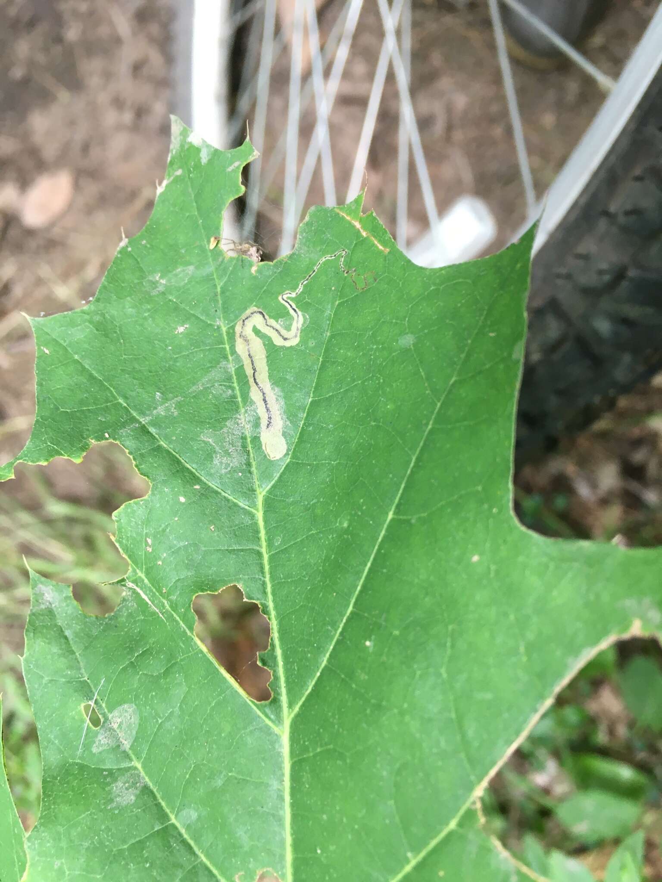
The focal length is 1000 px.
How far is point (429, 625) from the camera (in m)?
0.406
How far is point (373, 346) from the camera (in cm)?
40.4
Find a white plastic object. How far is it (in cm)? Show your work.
Position in the image: (456, 234)
Edges: (415, 263), (490, 211)
Apparent size = sqrt((490 - 415)**2 + (263 - 211)**2) = 91 px
Actual size ~ 6.8 cm
Depth = focal length * actual size / apparent size = 1000 * 6.8 / 91 = 74.7 cm
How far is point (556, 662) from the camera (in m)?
0.395
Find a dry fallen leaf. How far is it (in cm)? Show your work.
Position in the image: (46, 199)
Edges: (23, 225), (70, 171)
Apparent size = sqrt((70 - 23)**2 + (225 - 171)**2) = 72 px
Actual size ~ 5.7 cm
Depth = focal length * actual size / apparent size = 1000 * 5.7 / 72 = 79.2 cm
